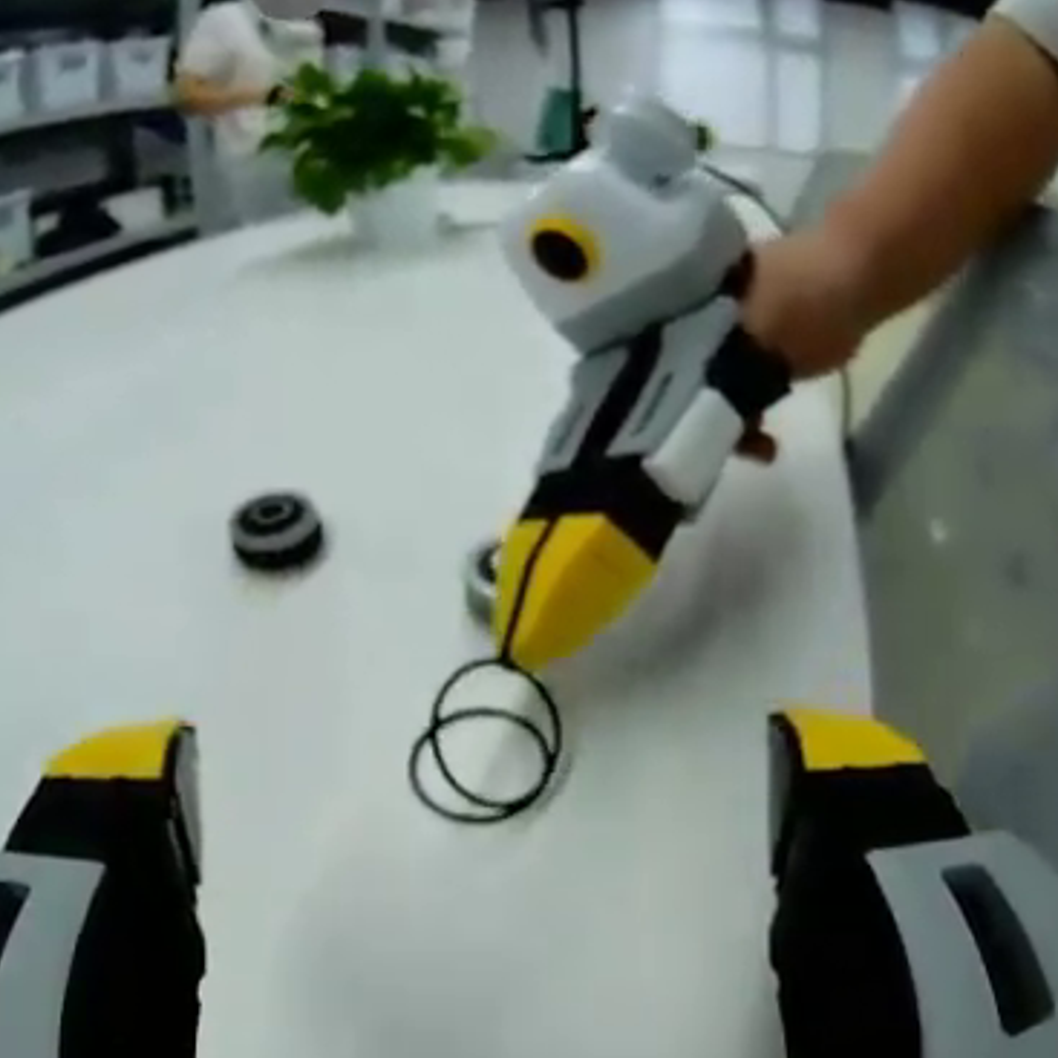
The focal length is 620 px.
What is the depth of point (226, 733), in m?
0.180
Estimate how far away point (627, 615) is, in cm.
22.7
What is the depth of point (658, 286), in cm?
19.3
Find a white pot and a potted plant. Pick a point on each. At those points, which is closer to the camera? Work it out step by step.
White pot: at (402, 217), depth: about 88.6 cm
Potted plant: at (370, 139), depth: about 79.3 cm
Depths: 79.3 < 88.6
Answer: potted plant
